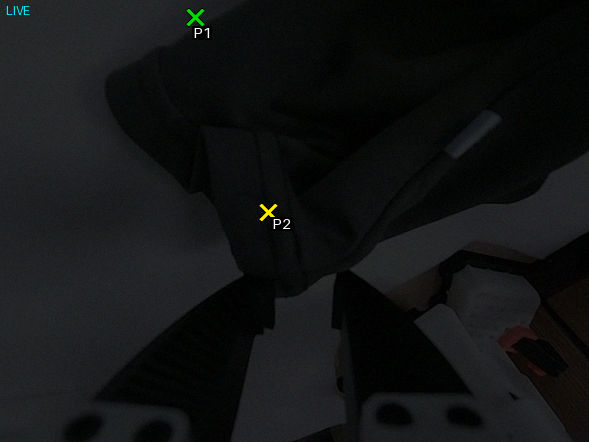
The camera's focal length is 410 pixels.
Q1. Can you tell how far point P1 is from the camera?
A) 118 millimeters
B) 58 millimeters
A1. A

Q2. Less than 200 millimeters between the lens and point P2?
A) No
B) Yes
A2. B

